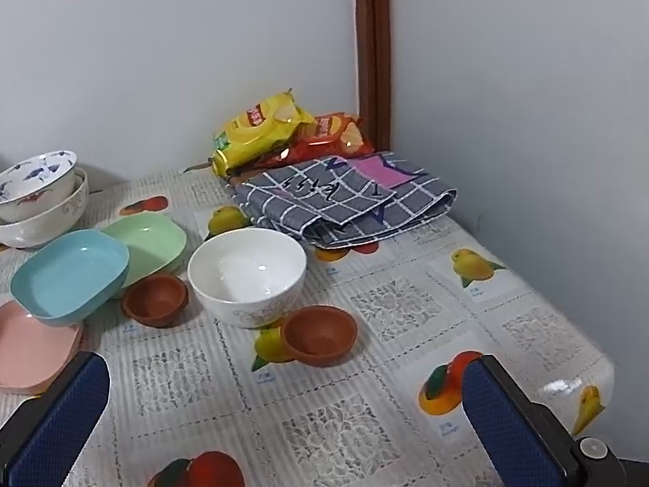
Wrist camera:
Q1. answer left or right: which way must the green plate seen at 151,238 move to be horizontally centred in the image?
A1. right

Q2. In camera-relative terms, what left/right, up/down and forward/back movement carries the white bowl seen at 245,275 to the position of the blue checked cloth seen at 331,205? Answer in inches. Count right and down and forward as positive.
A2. (4.2, -3.4, 3.4)

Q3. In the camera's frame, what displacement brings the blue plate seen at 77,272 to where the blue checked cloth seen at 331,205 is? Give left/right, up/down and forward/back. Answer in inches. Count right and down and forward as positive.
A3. (12.4, -3.4, 3.8)

